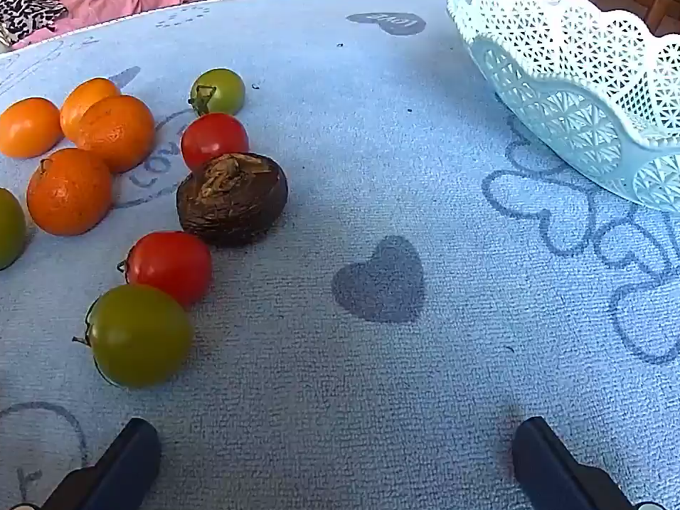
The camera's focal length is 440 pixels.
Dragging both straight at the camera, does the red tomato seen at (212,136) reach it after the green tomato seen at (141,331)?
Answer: yes
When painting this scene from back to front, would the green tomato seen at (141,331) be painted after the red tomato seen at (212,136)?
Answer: yes
